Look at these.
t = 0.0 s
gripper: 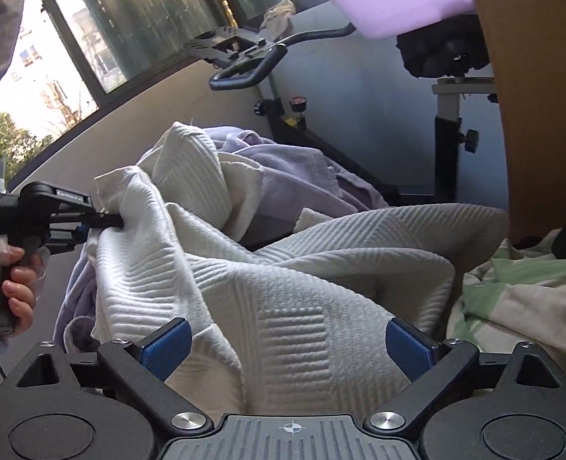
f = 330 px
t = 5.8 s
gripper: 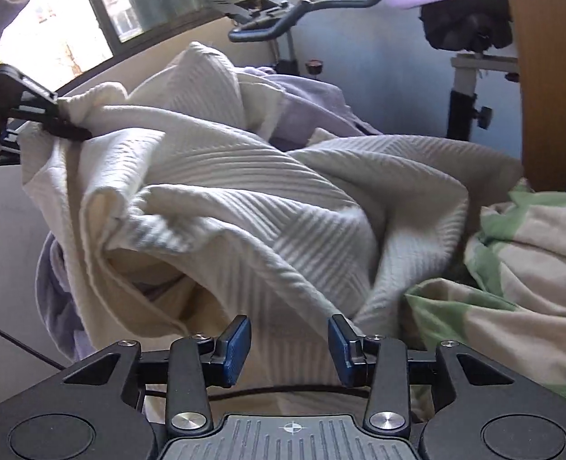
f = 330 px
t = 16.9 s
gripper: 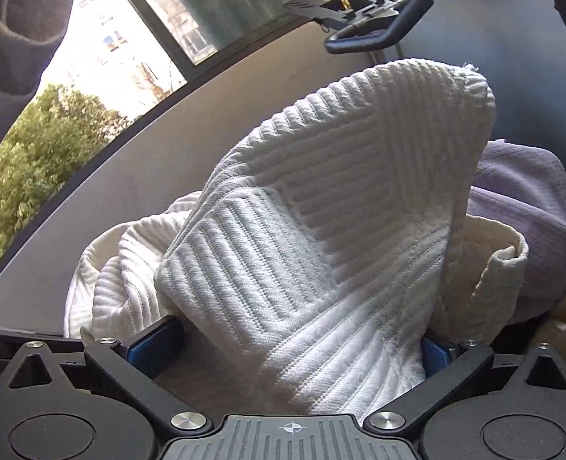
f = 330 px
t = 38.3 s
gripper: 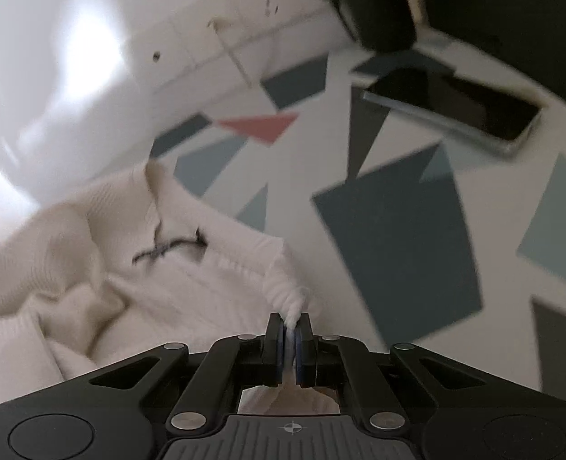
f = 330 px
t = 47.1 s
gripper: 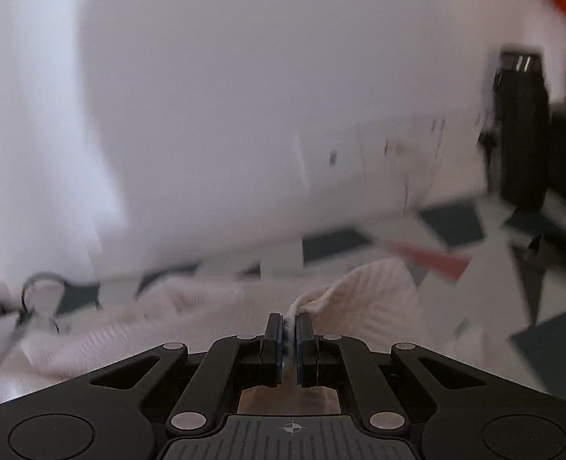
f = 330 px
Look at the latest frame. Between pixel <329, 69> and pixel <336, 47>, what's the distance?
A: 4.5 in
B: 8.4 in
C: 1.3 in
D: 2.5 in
C: 1.3 in
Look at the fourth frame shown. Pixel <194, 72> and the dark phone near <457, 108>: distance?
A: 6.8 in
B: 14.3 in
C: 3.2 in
B: 14.3 in
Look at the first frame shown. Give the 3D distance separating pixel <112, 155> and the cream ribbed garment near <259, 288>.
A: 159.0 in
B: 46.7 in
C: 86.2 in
B: 46.7 in
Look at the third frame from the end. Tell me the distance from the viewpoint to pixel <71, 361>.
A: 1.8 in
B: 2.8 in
B: 2.8 in
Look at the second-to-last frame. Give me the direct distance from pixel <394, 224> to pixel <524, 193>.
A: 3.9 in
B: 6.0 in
A: 3.9 in
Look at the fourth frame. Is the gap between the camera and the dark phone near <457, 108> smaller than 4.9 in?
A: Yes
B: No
B: No
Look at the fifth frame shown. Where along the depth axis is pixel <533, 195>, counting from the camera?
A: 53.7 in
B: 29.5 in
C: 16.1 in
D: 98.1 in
C: 16.1 in
